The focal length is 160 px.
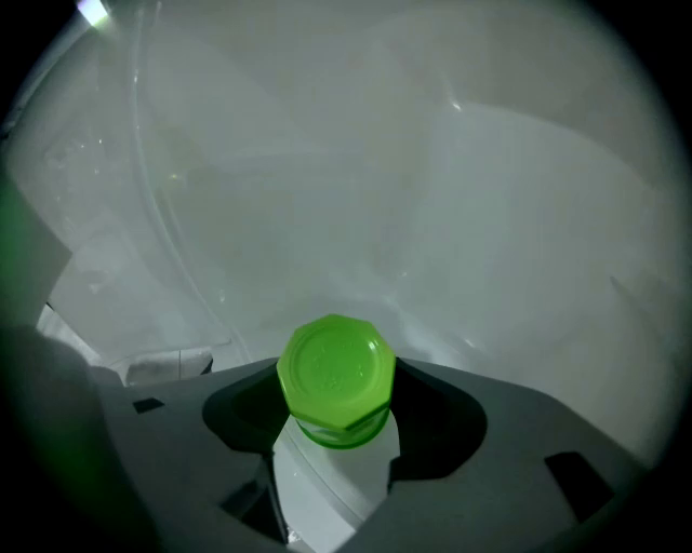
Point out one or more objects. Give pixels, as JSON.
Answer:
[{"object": "green eight-sided lid", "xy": [336, 380]}]

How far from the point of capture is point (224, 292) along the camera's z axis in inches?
14.79
